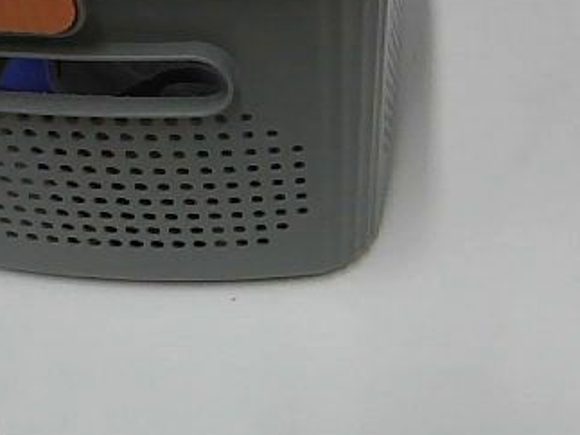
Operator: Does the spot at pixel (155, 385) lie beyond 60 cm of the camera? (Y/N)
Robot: N
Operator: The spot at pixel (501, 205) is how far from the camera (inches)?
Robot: Roughly 18.6 in from the viewpoint.
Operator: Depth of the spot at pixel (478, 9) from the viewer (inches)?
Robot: The camera is 23.1 in from the spot at pixel (478, 9).
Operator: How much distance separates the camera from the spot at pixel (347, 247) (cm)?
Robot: About 43.7 cm from the camera.
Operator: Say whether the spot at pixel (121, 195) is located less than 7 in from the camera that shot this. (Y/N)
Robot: N
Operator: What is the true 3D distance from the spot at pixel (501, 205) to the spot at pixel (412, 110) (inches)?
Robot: roughly 3.6 in
